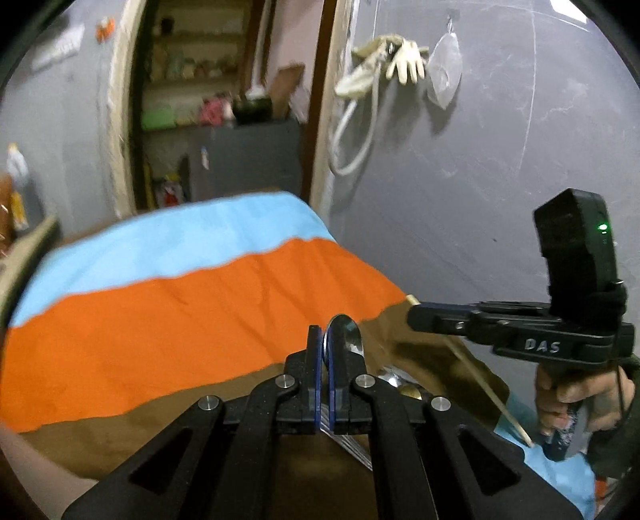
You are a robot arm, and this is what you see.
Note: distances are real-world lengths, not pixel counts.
Query: Length of the straight line joining the spot at pixel [263, 179] and the spot at pixel [294, 83]?
Result: approx. 22.8 inches
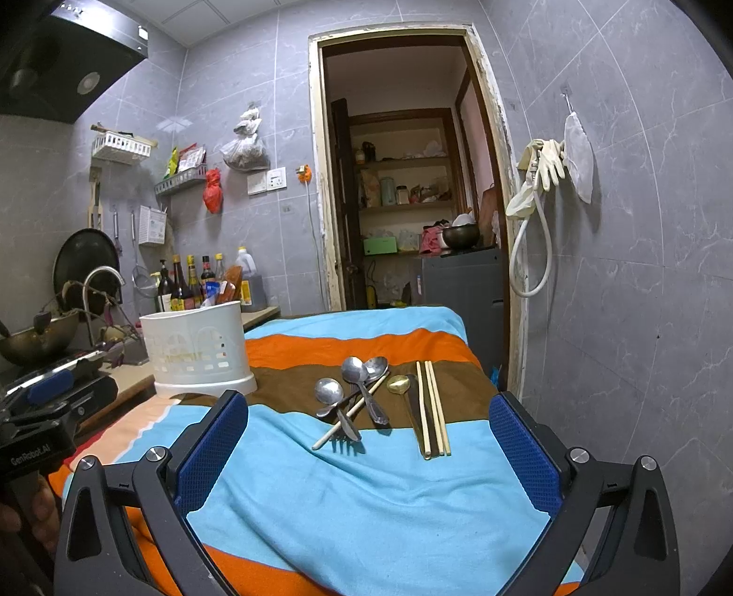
Query: Length of the straight line joining the spot at pixel [498, 478] and the spot at pixel [219, 140]?
Result: approx. 56.3 inches
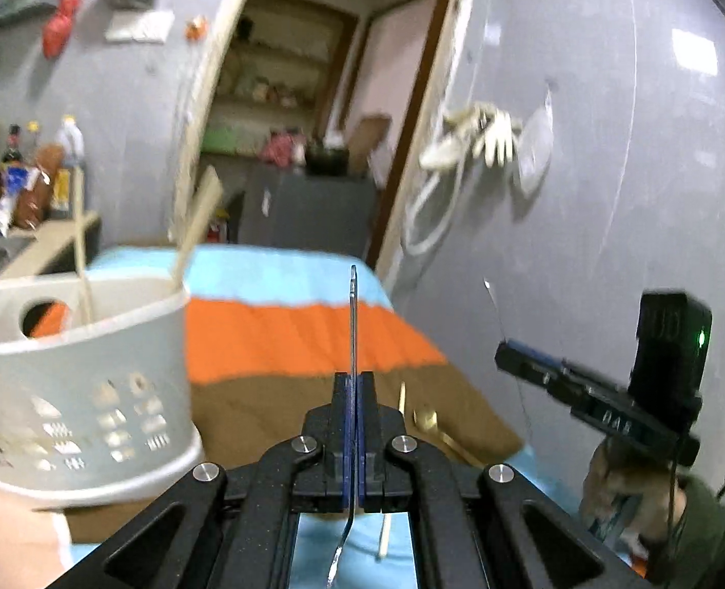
Query: Length of the straight line joining the spot at pixel [459, 272] and the spot at pixel [345, 122]?
Result: approx. 54.7 inches
